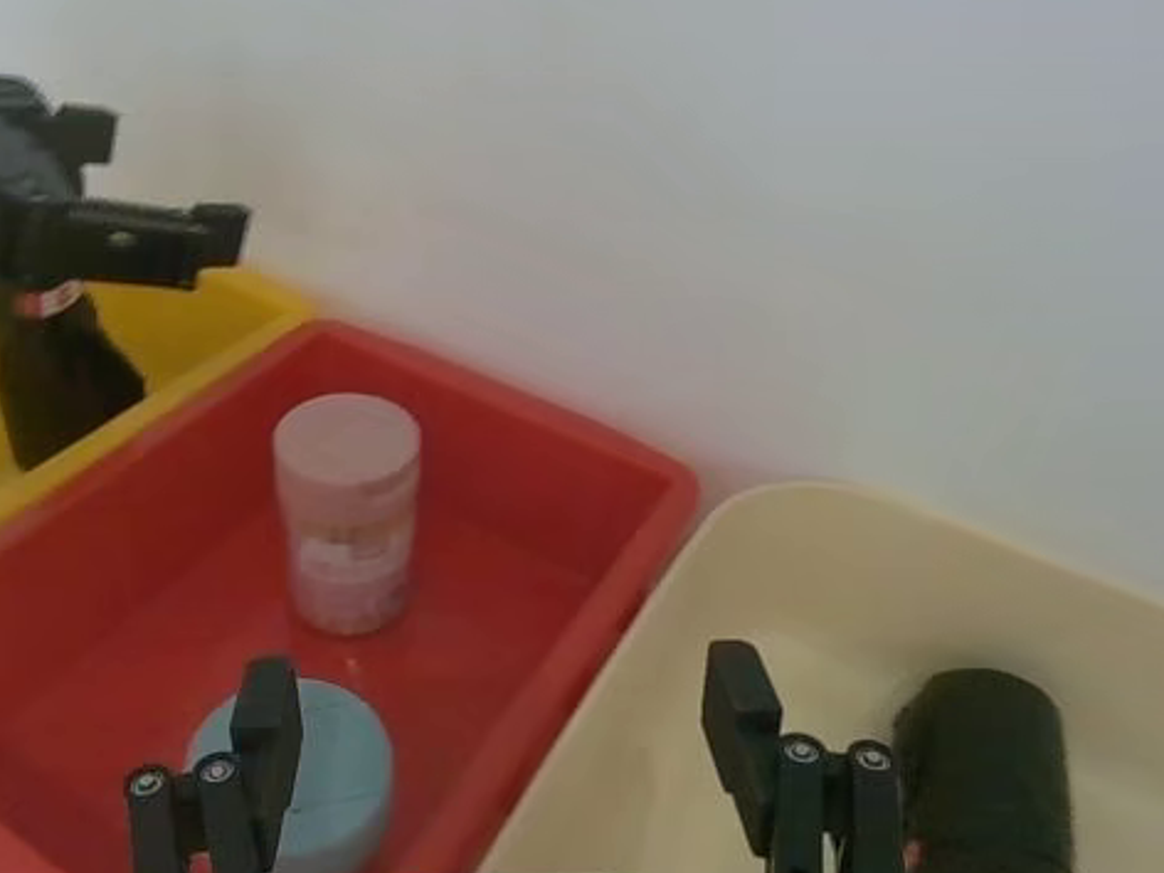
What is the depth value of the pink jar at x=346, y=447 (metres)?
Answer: 0.327 metres
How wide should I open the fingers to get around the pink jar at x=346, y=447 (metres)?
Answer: 0.044 metres
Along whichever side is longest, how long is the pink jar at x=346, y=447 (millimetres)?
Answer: 89 millimetres
